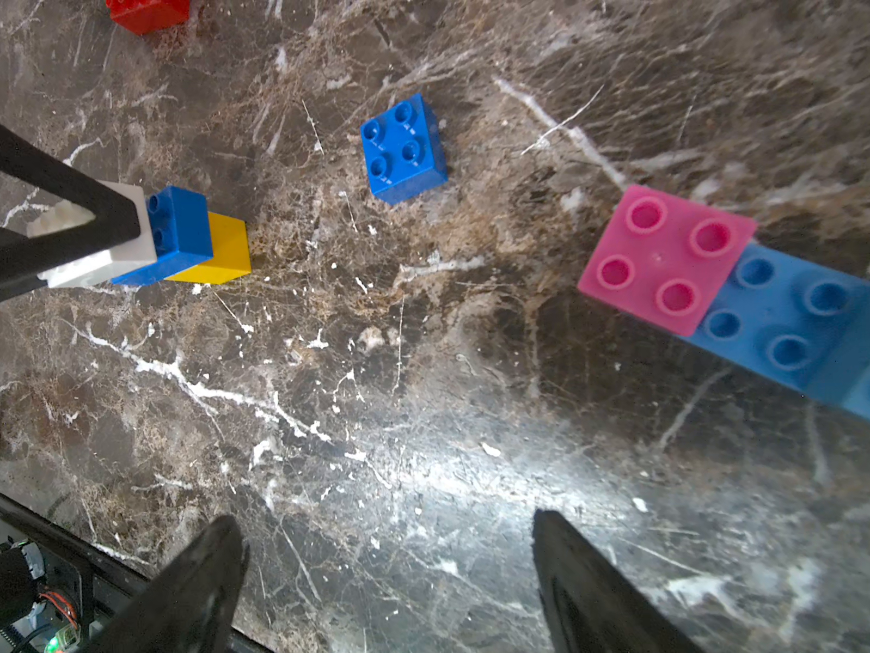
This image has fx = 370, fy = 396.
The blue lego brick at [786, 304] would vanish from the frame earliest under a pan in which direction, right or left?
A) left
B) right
A)
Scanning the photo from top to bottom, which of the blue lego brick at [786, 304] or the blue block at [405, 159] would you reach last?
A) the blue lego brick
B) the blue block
A)
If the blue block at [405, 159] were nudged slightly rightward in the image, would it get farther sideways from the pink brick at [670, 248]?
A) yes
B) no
B)
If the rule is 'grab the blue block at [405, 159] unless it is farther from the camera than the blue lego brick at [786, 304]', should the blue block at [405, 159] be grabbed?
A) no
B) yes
A)
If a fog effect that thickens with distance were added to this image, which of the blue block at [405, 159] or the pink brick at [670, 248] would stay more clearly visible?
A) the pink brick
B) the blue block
A)
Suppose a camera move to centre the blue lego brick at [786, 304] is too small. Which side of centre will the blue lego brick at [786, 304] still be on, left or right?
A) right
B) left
A)
